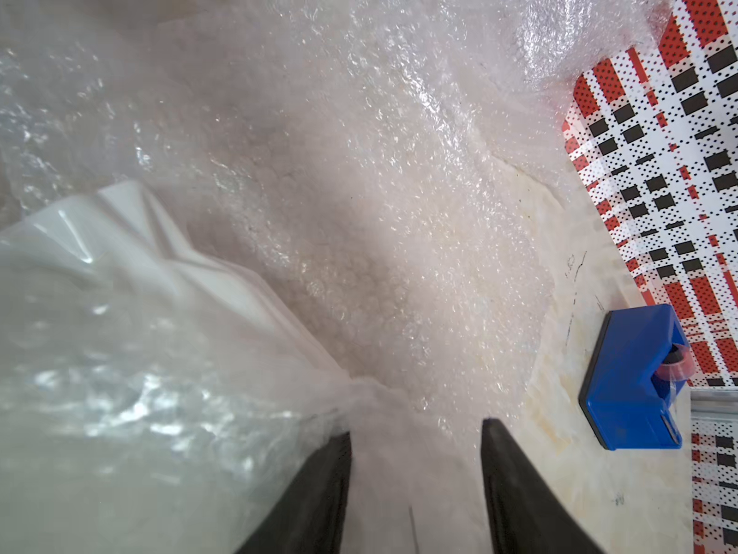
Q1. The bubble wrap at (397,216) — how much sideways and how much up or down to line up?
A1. Left 1.2 cm, up 2.4 cm.

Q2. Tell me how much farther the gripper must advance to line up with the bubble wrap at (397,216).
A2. 14.8 cm.

